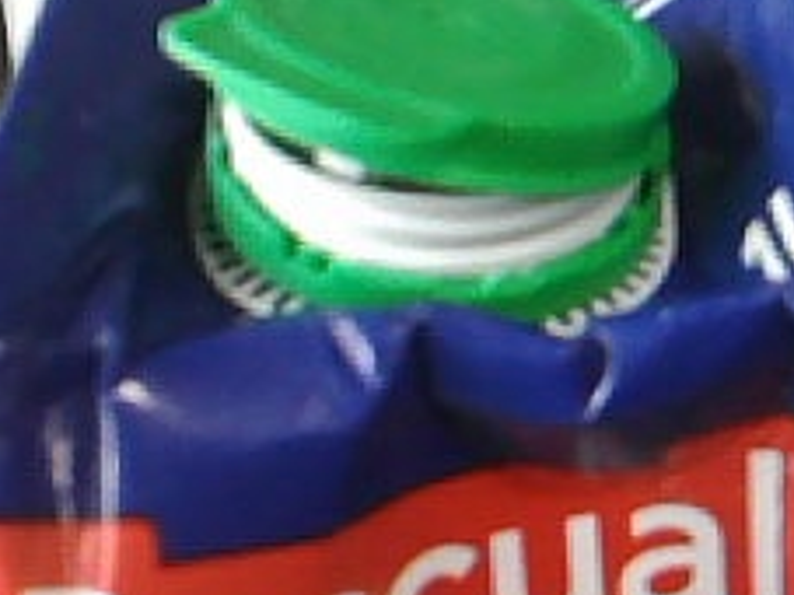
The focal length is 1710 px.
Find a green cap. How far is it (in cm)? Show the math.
Pixel: (442, 61)
Edge pixels: (162, 28), (669, 91)
Size in the image = √((669 − 162)² + (91 − 28)²) = 511 px
Physical size ≈ 3.1 cm
Distance = focal length × physical size ÷ size in the image = 1710 × 3.1 ÷ 511 = 10.4 cm
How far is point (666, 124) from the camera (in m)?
0.11
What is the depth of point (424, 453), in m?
0.10
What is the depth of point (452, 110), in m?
0.10
